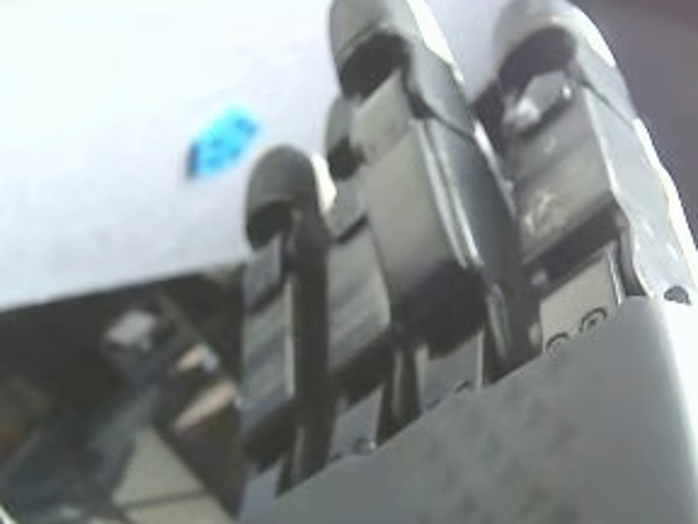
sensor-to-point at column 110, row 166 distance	44 cm
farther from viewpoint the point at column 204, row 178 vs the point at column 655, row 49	the point at column 655, row 49
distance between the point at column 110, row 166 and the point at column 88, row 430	130 cm
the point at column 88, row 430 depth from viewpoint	161 cm
